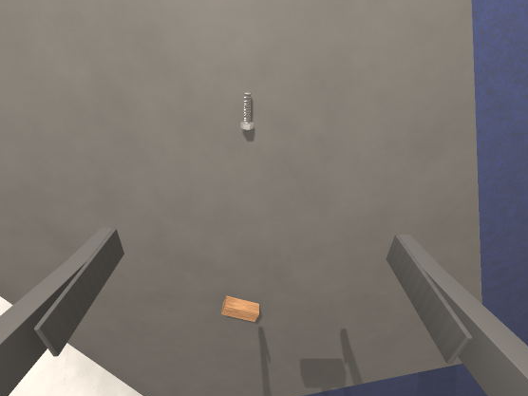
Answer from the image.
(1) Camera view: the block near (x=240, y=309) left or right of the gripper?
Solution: left
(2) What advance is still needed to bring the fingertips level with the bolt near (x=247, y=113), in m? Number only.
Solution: 0.196
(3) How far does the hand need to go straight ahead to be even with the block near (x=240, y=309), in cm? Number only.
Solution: 18.4
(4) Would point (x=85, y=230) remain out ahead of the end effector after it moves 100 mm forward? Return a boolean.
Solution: True
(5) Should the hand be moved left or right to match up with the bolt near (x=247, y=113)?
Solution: left
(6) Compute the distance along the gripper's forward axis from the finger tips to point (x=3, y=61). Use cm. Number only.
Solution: 20.4
